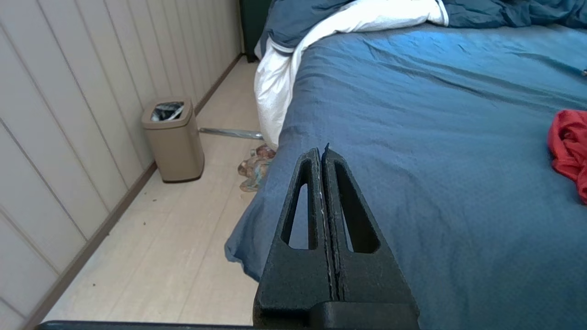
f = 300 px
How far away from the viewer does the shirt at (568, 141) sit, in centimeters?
39.1 centimeters

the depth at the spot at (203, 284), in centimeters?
76.0 centimeters

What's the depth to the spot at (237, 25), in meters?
1.838 meters

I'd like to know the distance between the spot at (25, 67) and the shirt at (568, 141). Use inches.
39.1 inches

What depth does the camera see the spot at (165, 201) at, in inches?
38.4 inches

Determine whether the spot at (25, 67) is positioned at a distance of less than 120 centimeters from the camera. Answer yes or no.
yes

